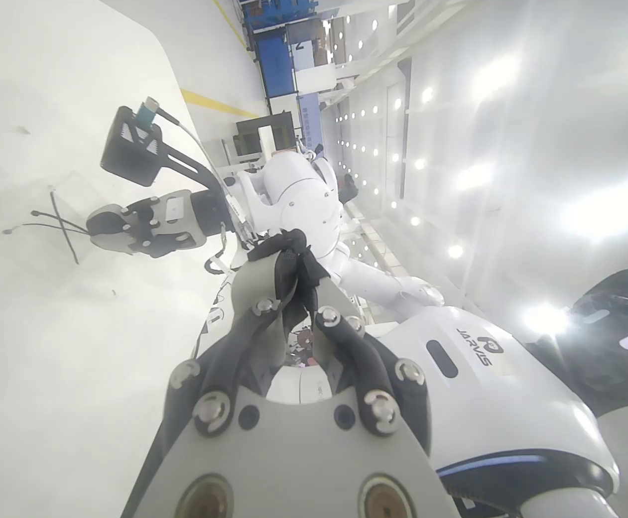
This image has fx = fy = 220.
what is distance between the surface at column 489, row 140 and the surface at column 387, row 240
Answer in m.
3.12
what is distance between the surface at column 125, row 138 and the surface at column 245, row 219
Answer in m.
0.12
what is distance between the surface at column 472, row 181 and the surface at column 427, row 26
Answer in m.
3.09
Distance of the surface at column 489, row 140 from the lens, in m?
4.08
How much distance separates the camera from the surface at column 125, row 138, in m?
0.16
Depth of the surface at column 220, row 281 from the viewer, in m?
0.63
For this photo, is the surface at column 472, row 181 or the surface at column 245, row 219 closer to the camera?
surface at column 245, row 219
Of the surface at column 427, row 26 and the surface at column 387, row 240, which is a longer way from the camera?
surface at column 387, row 240
